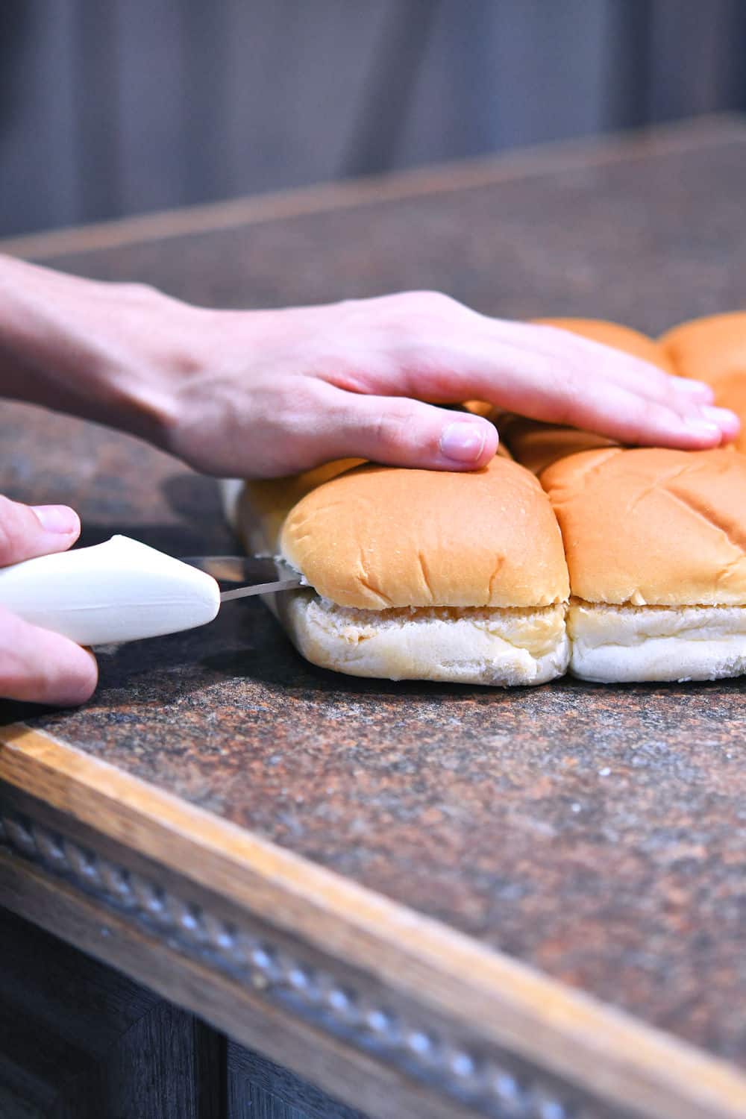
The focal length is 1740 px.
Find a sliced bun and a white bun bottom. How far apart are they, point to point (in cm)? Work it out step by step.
Sliced bun: pixel (417, 571), depth ≈ 51.8 cm
White bun bottom: pixel (428, 641), depth ≈ 52.5 cm
Gap across the image ≈ 2.2 cm
Depth gap = 52.5 − 51.8 = 0.7 cm
Distance = √(gap across the image² + depth gap²) = √(2.2² + 0.7²) = 2.3 cm
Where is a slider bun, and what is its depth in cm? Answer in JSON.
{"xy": [427, 539], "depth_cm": 52.1}
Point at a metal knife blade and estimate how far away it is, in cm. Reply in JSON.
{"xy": [248, 574], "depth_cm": 55.3}
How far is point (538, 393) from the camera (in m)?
0.57
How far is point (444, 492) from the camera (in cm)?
53.5
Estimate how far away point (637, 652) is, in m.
0.53
